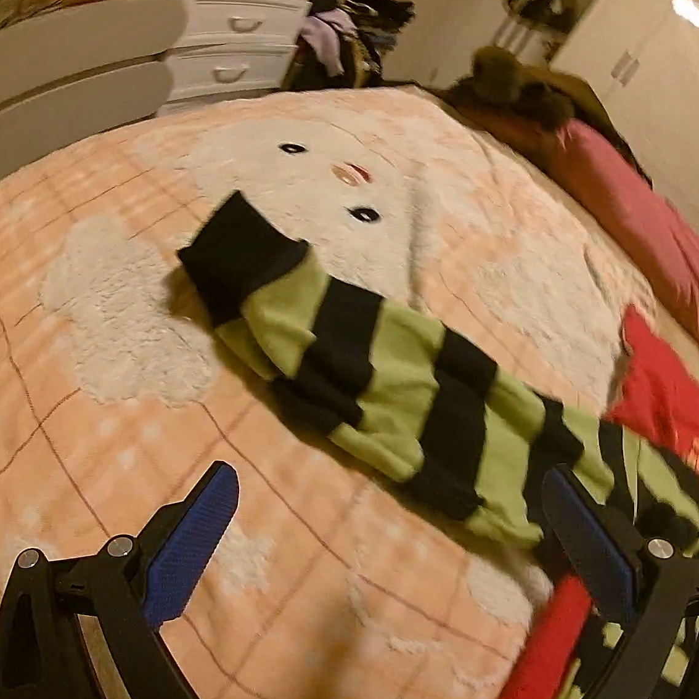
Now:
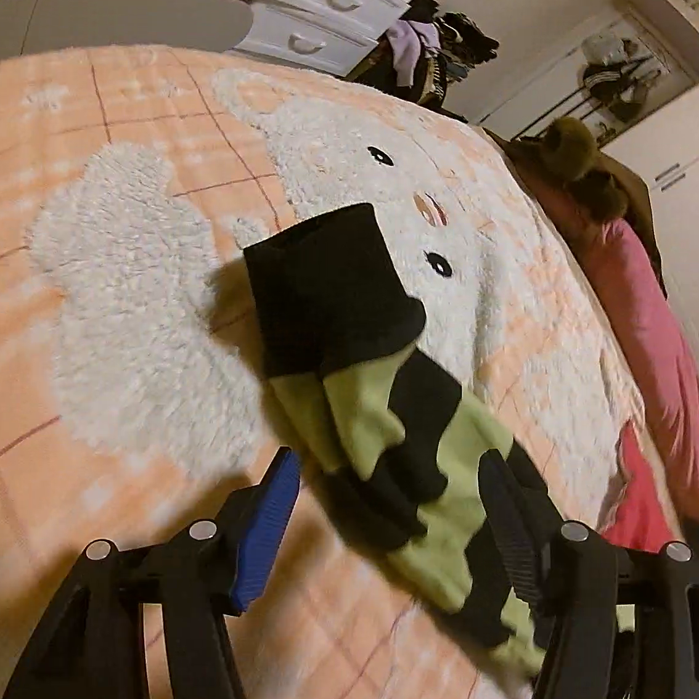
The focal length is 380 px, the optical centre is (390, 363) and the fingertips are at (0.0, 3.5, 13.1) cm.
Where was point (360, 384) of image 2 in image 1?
[257, 306]
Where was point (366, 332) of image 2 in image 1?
[254, 272]
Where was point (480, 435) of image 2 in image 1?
[408, 331]
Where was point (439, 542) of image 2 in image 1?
[380, 423]
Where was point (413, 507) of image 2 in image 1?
[350, 399]
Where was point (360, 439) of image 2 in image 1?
[276, 347]
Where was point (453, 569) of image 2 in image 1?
[398, 445]
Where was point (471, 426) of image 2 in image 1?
[396, 326]
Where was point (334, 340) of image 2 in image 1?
[240, 287]
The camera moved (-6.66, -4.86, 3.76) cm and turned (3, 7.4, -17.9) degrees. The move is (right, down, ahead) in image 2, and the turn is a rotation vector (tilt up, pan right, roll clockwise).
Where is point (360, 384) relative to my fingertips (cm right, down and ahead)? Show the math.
Same point in image 1: (257, 306)
Lens distortion: small
Corrected for the turn = (257, 306) rotated by (-3, -7.4, 17.9) degrees = (224, 276)
Parallax in x = 224 - 360 = -136 px
Pixels from centre = 224 - 390 = -166 px
Depth = (focal length · move right - pixels from centre · move ahead) / parallax = (380 · (-6.66) - (-166) · 3.76) / (-136) = (-2530.8 - (-624.16)) / (-136) = -1906.64 / (-136) = 14.0 cm
Right of the camera = (x - centre x) · depth / focal length = (360 - 390) · 14.0 / 380 = -1.1 cm
Down from the camera = (y - centre y) · depth / focal length = (384 - 363) · 14.0 / 380 = 0.8 cm
Offset = (right, down, depth) - fingertips = (-1.1, 0.8, 14.0) - (0.0, 3.5, 13.1) = (-1.1, -2.7, 0.9) cm
If I closed now, would that point be between the fingertips? no
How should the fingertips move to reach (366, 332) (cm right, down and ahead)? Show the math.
Same point in image 1: (254, 272)
Lens distortion: too large to triangulate
Depth ≈ 13.8 cm
Right of the camera = (x - centre x) · depth / focal length = (366 - 390) · 13.8 / 380 = -0.9 cm
Down from the camera = (y - centre y) · depth / focal length = (332 - 363) · 13.8 / 380 = -1.1 cm
Offset = (right, down, depth) - fingertips = (-0.9, -1.1, 13.8) - (0.0, 3.5, 13.1) = (-0.9, -4.6, 0.7) cm
If I closed now, would that point be between the fingertips? no
